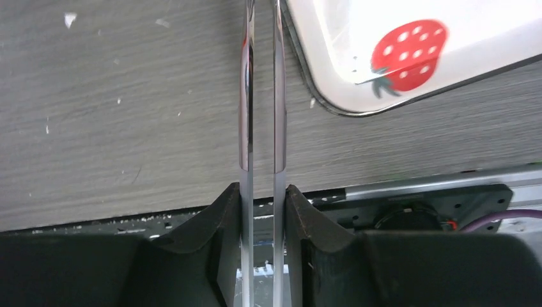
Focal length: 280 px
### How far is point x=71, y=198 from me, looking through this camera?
Around 295mm.

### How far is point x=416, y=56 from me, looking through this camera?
Around 197mm.

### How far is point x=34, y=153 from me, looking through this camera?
Around 261mm.

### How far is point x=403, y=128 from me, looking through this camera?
Around 236mm.

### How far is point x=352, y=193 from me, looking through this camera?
Around 280mm.

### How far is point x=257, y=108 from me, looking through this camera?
Around 228mm.

